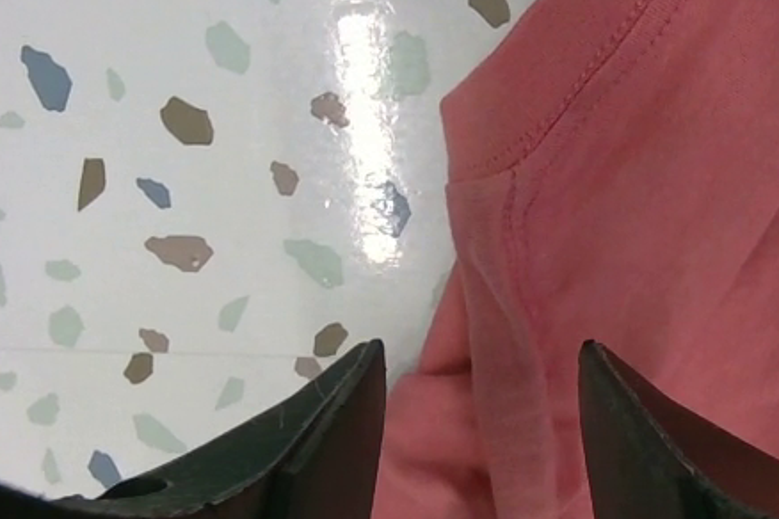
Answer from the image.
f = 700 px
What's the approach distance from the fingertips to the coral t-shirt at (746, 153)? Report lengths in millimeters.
51 mm
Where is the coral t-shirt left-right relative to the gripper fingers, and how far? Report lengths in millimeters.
right 65 mm
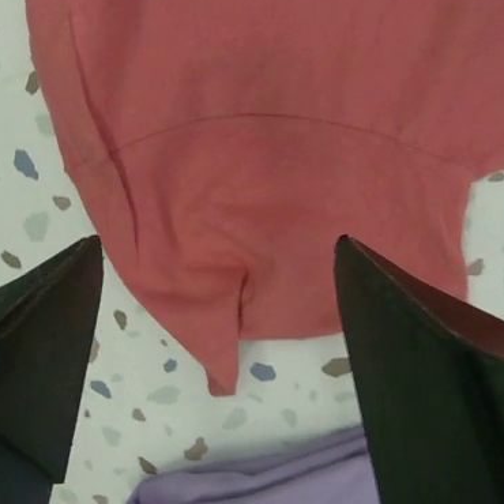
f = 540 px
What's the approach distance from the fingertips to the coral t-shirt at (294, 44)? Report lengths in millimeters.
152 mm
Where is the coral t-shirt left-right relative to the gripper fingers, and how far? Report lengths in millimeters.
right 39 mm
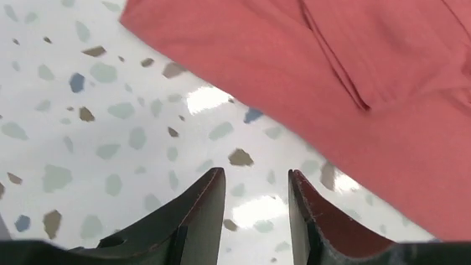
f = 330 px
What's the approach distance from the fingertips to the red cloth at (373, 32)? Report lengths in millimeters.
138 mm
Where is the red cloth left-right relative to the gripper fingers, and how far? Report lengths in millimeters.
right 87 mm
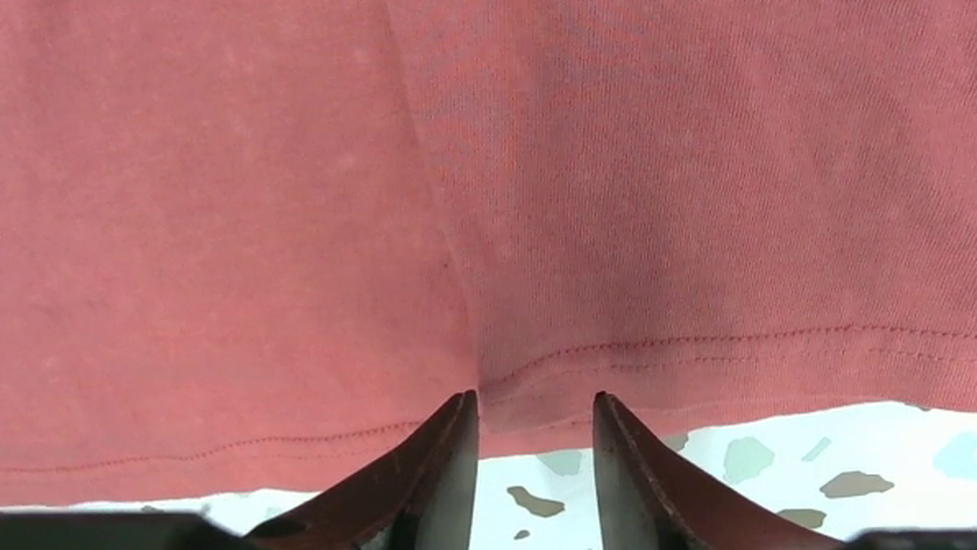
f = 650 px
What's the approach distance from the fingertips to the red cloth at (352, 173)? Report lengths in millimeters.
33 mm
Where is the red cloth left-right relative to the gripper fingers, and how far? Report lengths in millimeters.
left 39 mm
